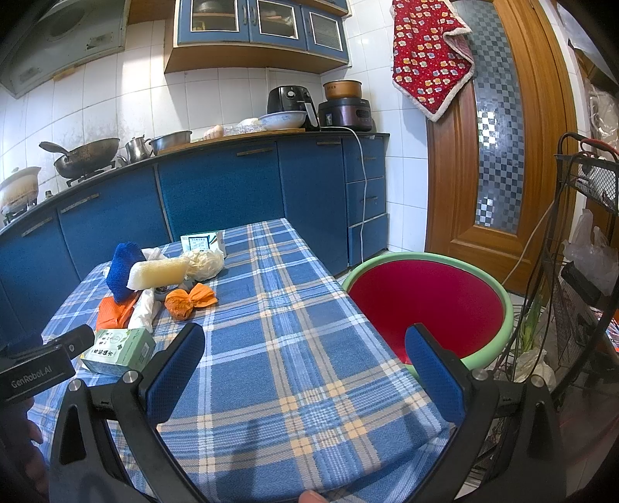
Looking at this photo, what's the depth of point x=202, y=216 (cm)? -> 75.4 cm
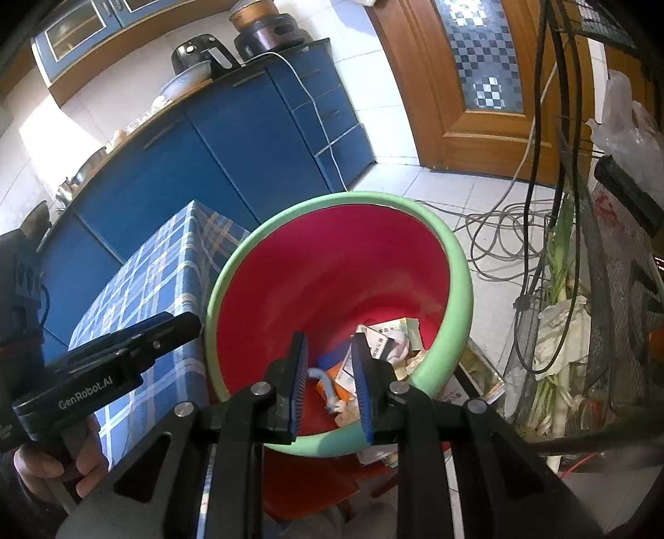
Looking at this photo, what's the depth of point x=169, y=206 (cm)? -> 68.2 cm
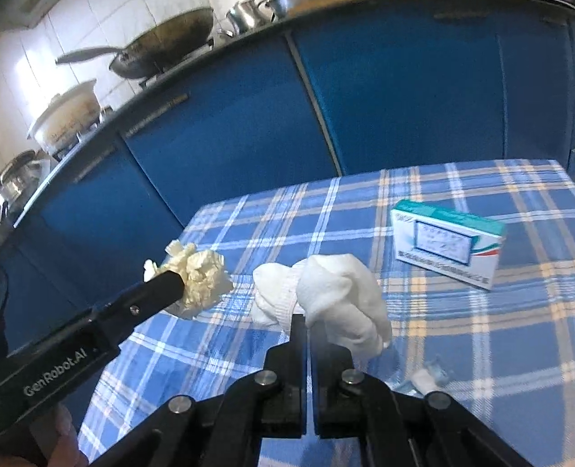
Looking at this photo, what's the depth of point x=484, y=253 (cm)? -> 15.0 cm
